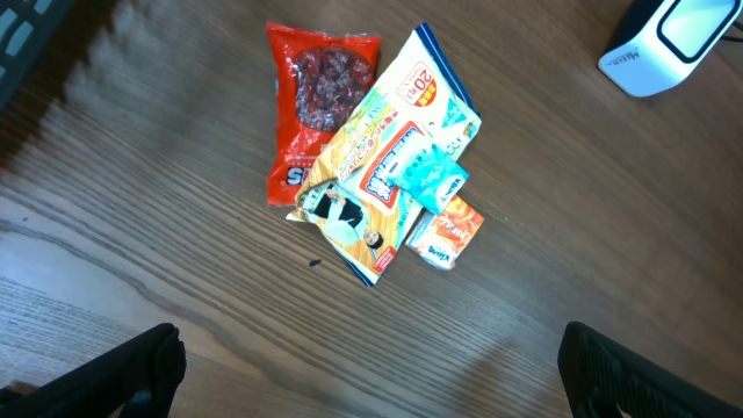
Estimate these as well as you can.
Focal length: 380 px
the packet at [416, 105] depth (from camera):
35.2 centimetres
the packet at [416, 105] horizontal side vs hand:
right
